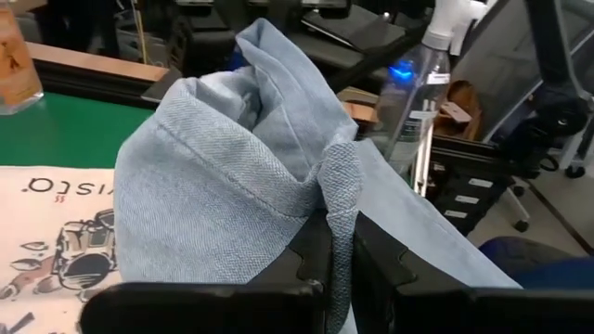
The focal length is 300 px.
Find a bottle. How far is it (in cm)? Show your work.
Location: (418, 82)
Edge pixels: (392, 65), (445, 91)
Size in the image = sqrt((445 - 392)^2 + (91 - 65)^2) = 59 px
Physical size: about 8.1 cm
Depth = focal length * physical size / size in the image = 300 * 8.1 / 59 = 41.2 cm
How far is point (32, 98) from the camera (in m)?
0.432
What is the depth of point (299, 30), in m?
0.796
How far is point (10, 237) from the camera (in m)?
0.278
